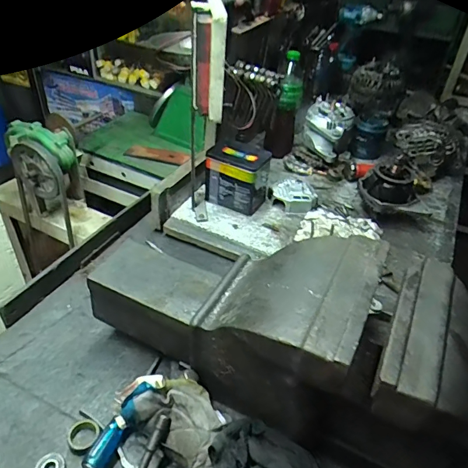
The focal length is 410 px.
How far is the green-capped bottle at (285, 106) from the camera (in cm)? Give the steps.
Edge pixels: (297, 50), (275, 158)
Physical size ≈ 28.1 cm
Size in the image = √((297 - 275)² + (158 - 50)²) = 110 px
Distance = focal length × physical size / size in the image = 410 × 28.1 / 110 = 104.7 cm
